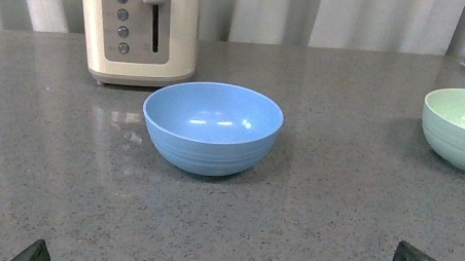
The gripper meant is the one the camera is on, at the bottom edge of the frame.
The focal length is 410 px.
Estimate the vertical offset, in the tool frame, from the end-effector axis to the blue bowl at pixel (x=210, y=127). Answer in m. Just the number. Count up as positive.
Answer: -0.119
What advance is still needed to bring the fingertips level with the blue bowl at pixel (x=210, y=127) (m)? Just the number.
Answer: 0.341
